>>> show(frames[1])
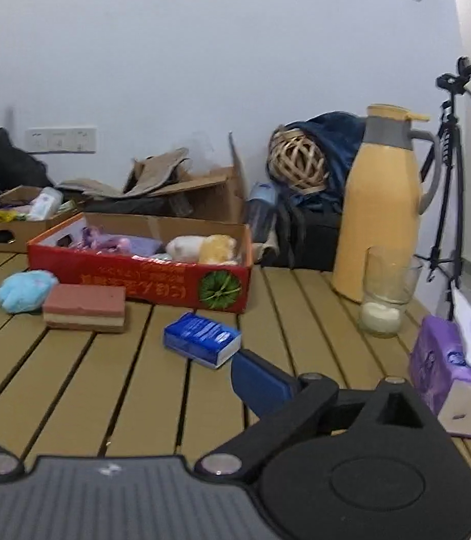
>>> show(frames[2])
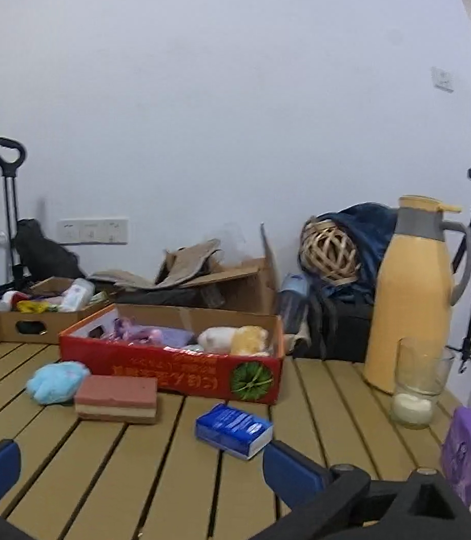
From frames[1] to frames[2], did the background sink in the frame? Yes
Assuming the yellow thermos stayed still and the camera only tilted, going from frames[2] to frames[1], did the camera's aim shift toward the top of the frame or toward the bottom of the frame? Toward the bottom of the frame
